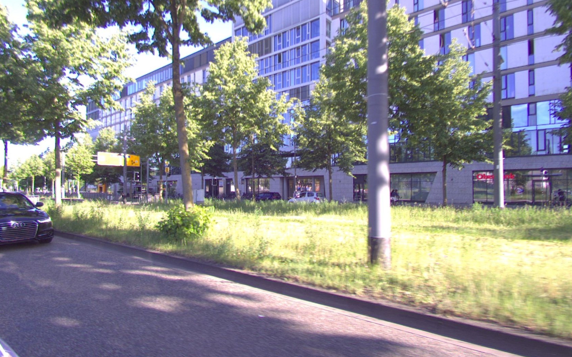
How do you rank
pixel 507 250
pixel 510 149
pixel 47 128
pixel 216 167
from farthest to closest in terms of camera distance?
1. pixel 216 167
2. pixel 510 149
3. pixel 47 128
4. pixel 507 250

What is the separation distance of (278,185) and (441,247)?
46.9 metres

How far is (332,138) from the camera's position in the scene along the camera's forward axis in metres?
33.7

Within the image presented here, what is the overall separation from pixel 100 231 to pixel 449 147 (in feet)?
87.8

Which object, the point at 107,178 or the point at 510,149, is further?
the point at 107,178

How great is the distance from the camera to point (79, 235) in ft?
31.6

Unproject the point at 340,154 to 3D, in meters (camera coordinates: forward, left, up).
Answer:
(31.87, -4.98, 2.15)

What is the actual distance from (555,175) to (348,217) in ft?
91.9

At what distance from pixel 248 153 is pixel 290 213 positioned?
2305cm

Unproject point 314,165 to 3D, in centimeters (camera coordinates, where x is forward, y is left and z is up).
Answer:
(3266, -271, 121)

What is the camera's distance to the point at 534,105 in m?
34.1

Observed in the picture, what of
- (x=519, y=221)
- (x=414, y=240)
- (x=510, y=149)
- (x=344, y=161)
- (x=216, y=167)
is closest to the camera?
(x=414, y=240)

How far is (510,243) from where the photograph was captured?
840cm

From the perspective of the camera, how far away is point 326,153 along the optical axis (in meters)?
34.4

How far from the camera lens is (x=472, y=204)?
121 feet

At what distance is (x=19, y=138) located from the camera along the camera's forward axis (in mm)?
19456

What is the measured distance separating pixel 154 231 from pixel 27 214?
11.8ft

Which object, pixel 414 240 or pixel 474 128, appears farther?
pixel 474 128

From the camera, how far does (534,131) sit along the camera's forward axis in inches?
1338

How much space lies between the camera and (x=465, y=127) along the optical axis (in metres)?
24.5

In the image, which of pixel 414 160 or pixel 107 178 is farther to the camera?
pixel 107 178

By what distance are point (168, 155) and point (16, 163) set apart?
5196 centimetres

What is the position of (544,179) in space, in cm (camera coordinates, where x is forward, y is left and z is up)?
(3339, -2447, -9)
